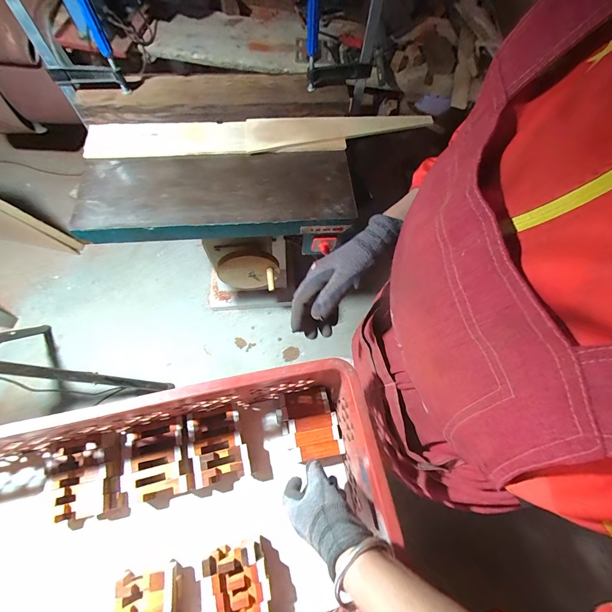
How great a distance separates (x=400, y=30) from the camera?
1.100m

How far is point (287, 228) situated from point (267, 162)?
0.188m

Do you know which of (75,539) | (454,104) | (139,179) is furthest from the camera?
(454,104)

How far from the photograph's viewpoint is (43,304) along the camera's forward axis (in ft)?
4.471

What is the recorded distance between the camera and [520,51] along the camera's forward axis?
8.12 inches

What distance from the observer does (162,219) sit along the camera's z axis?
0.680 m

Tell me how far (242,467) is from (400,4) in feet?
4.914

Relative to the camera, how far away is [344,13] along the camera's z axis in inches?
51.25

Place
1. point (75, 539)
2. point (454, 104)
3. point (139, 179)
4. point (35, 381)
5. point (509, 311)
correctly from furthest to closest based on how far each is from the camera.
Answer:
point (454, 104), point (35, 381), point (139, 179), point (75, 539), point (509, 311)

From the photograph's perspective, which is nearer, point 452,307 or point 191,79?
point 452,307

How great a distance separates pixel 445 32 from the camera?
3.833ft

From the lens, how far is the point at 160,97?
2.477 ft

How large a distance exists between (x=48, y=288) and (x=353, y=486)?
5.212 ft

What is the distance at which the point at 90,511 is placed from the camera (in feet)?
1.410

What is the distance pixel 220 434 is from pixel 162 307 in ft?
3.719

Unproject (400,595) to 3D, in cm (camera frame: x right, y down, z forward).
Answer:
(8.0, 24.6, 26.2)

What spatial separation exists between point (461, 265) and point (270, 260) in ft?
2.628

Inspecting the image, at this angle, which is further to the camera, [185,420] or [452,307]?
[185,420]

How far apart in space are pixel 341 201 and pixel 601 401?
64.3 centimetres

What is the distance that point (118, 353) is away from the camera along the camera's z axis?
4.334 ft

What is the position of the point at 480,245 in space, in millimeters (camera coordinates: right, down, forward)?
(104, -36, 184)

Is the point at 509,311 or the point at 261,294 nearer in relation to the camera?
the point at 509,311

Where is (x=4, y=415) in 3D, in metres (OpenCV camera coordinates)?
(-1.143, 0.416, 1.170)
